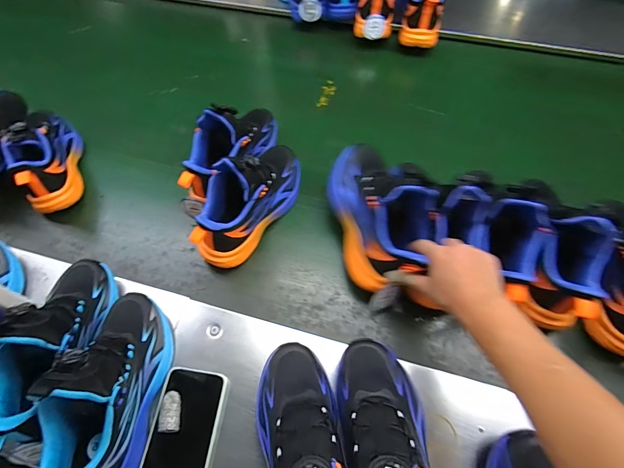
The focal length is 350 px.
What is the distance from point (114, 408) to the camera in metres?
0.338

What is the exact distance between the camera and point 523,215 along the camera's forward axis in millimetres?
470

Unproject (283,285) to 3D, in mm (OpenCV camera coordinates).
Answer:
(-45, 79, 536)

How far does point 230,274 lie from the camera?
21.39 inches

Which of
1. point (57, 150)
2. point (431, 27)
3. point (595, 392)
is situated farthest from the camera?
point (431, 27)

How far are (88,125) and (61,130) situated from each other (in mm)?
111

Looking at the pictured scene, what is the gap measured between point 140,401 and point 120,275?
0.219m

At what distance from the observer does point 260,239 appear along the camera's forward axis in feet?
1.860

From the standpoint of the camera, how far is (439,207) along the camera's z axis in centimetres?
46.0

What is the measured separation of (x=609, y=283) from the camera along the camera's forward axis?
0.483 meters

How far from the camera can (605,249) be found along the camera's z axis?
1.538 ft

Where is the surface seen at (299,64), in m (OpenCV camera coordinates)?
(-0.038, -0.459, 0.944)

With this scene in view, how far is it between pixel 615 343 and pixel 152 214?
0.702 m

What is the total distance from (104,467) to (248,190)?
1.132 feet

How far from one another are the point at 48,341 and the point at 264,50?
2.968 feet

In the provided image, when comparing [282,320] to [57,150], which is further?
[57,150]

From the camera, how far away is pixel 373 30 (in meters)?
0.791

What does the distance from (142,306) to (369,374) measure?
294 millimetres

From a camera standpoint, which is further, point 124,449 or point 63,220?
point 63,220

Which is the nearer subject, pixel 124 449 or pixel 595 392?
pixel 595 392

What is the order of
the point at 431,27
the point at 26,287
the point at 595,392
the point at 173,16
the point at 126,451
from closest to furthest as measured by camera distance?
the point at 595,392
the point at 126,451
the point at 26,287
the point at 431,27
the point at 173,16

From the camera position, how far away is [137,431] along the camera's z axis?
1.263 feet

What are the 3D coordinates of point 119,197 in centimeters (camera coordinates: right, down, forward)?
(-35.2, -6.6, 61.8)
